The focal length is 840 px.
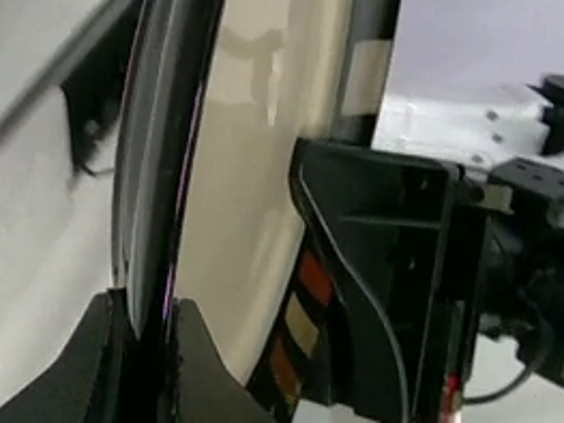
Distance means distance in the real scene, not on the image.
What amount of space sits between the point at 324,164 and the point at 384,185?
0.103 ft

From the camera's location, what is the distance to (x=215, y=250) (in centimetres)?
21.9

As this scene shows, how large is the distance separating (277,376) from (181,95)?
176mm

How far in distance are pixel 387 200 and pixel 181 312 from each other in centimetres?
17.0

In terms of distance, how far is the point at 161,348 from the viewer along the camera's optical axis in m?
0.113

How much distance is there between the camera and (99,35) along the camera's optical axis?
0.595 m

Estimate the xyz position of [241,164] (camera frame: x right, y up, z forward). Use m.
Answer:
(-0.011, 0.013, 0.226)

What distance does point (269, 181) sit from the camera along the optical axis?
9.77 inches

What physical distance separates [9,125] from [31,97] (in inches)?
1.13

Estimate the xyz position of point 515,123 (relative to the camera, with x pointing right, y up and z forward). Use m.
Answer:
(0.170, 0.065, 0.640)

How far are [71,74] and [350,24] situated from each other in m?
0.339

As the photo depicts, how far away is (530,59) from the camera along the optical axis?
899 millimetres

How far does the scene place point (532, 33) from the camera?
0.879 metres

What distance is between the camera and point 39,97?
537mm

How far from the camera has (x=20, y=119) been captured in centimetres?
52.2

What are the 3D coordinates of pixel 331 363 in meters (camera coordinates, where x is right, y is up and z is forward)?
(0.018, -0.057, 0.316)

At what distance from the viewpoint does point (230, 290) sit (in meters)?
0.234

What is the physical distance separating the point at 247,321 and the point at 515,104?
450mm
